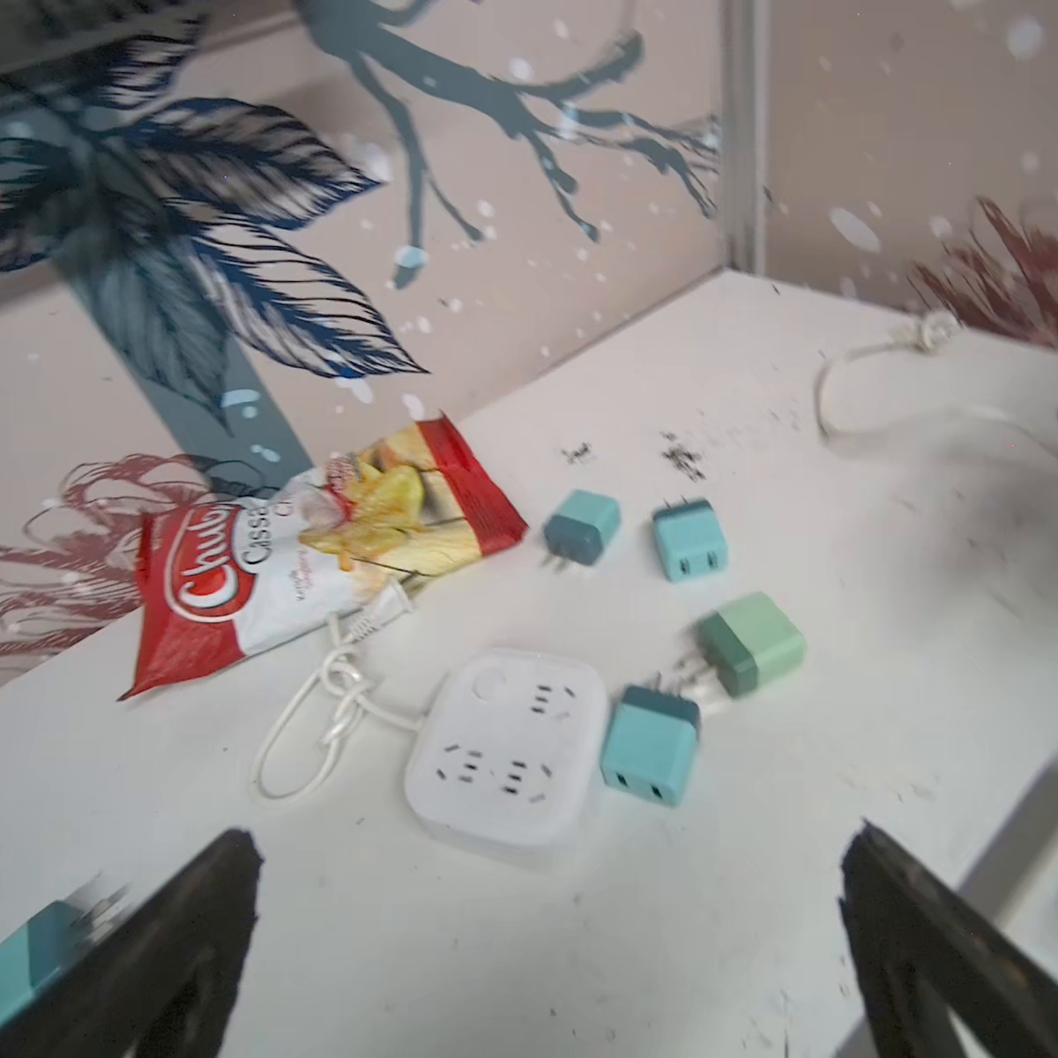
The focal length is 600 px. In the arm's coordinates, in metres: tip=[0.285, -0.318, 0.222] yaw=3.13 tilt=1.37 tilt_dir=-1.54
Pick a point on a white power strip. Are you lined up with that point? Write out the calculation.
White power strip: at (499, 780)
Where the gripper would land, going straight down: below the image
Offset right in the image: about -0.055 m
Offset up in the image: about 0.114 m
Image right, in the arm's axes = (cos(yaw), sin(yaw)) = (cos(3.13), sin(3.13)) = (-1.000, 0.012)
Image up, in the arm's axes = (-sin(yaw), cos(yaw)) = (-0.012, -1.000)
Move = offset right * image right + offset up * image up = -0.055 * (-1.000, 0.012) + 0.114 * (-0.012, -1.000) = (0.054, -0.115) m
Target = tip + move = (0.285, -0.318) + (0.054, -0.115) = (0.339, -0.433) m
Length of the move = sqrt(0.054^2 + (-0.115)^2) = 0.127 m
Lined up (within 0.02 m)? 0.127 >= 0.02, so no
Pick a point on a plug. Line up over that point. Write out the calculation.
Plug: at (687, 526)
Where the gripper would land, going straight down: below the image
Offset right in the image: about 0.067 m
Offset up in the image: about 0.265 m
Image right, in the arm's axes = (cos(yaw), sin(yaw)) = (cos(3.13), sin(3.13)) = (-1.000, 0.012)
Image up, in the arm's axes = (-sin(yaw), cos(yaw)) = (-0.012, -1.000)
Move = offset right * image right + offset up * image up = 0.067 * (-1.000, 0.012) + 0.265 * (-0.012, -1.000) = (-0.070, -0.264) m
Target = tip + move = (0.285, -0.318) + (-0.070, -0.264) = (0.215, -0.582) m
Length of the move = sqrt((-0.070)^2 + (-0.264)^2) = 0.273 m
Lined up already (within 0.02 m)? 0.273 >= 0.02, so no
